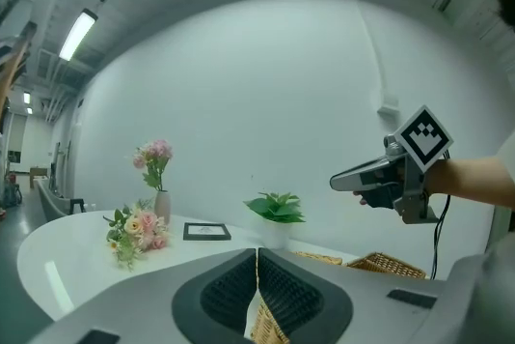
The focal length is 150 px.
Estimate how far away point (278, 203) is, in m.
0.446
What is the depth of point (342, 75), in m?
0.503
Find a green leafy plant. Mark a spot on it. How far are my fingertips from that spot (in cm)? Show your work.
Where the fingertips would meet: at (267, 245), depth: about 11.0 cm
Green leafy plant: at (275, 208), depth: about 43.6 cm
Ahead = object depth - fingertip depth = 43.6 - 11.0 = 32.6 cm
Right of the fingertips: about 4.6 cm
Down from the fingertips: about 3.7 cm
Straight-line distance = sqrt(ahead^2 + right^2 + down^2) = sqrt(32.6^2 + 4.6^2 + 3.7^2) = 33.1 cm
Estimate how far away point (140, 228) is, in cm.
27.7
